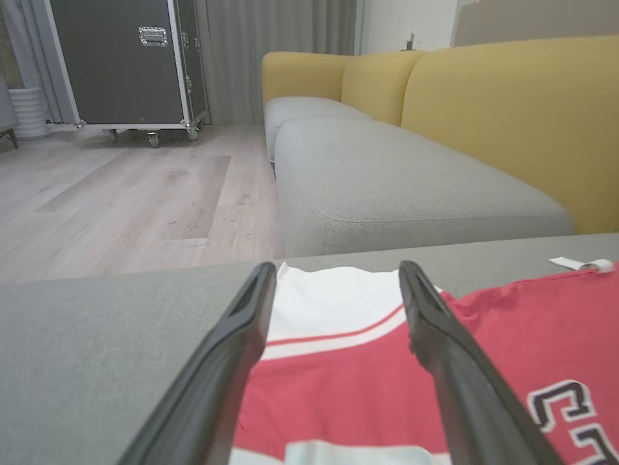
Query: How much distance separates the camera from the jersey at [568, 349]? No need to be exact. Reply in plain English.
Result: Somewhere near 201 mm.
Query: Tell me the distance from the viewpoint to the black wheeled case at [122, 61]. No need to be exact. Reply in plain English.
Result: Roughly 2079 mm from the viewpoint.
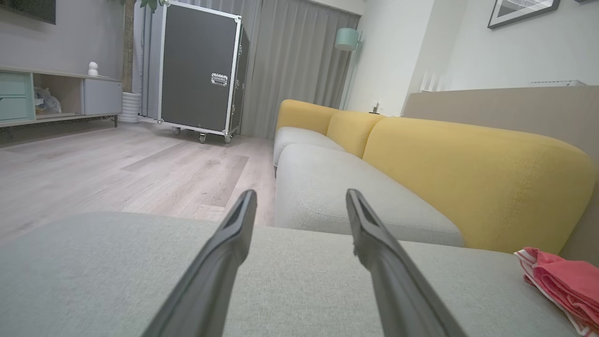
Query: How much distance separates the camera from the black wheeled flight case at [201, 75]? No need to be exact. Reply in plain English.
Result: Somewhere near 2287 mm.
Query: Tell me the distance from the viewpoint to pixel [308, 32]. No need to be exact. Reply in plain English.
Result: Roughly 3299 mm from the viewpoint.
